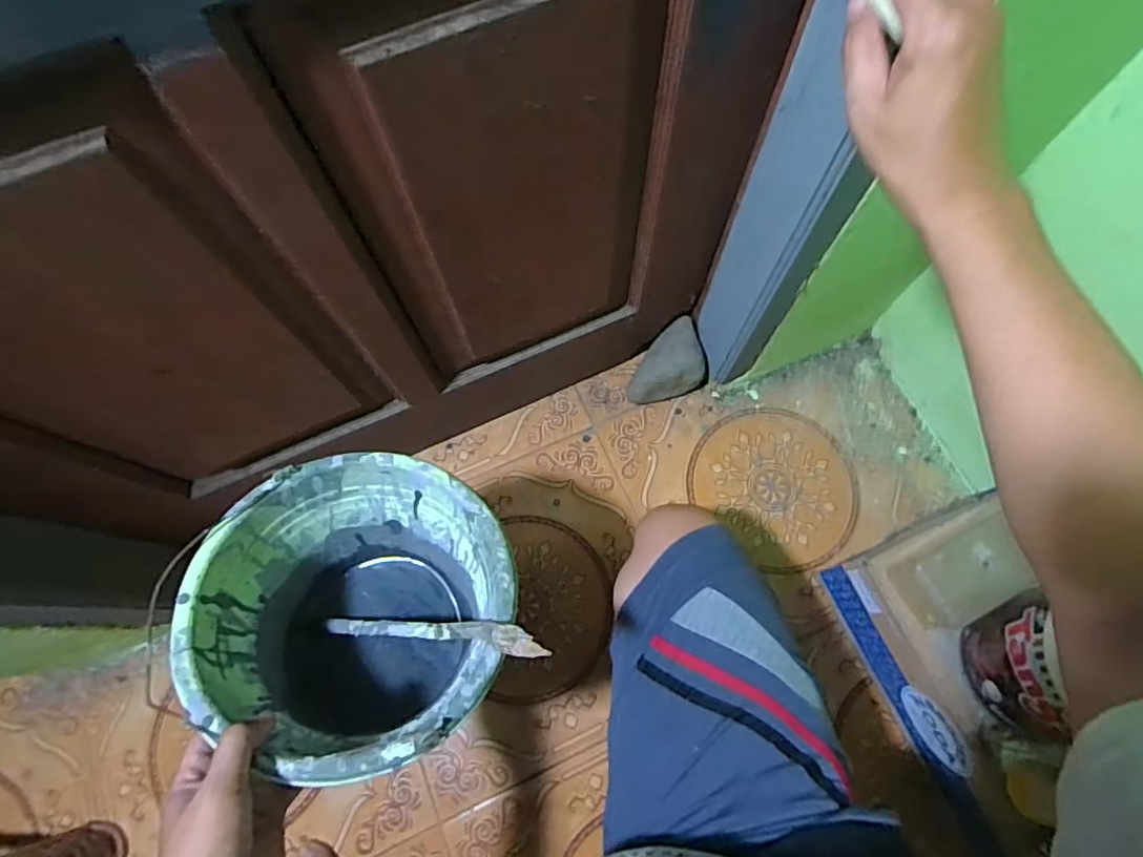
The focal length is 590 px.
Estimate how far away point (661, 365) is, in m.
0.86
